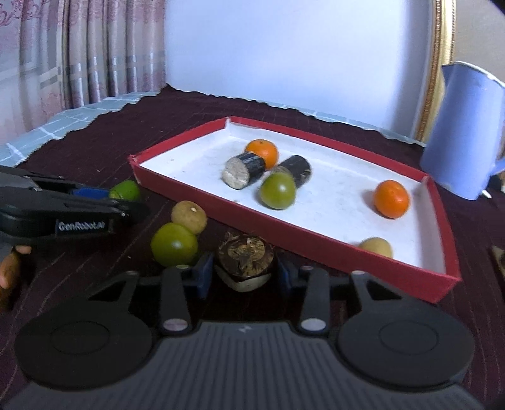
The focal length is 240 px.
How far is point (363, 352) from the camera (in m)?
0.04
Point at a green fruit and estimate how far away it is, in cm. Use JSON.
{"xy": [174, 245], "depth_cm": 14.7}
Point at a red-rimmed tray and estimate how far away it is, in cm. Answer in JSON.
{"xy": [332, 215], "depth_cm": 22.2}
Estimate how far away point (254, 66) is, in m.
0.87
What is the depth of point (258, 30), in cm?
77.2
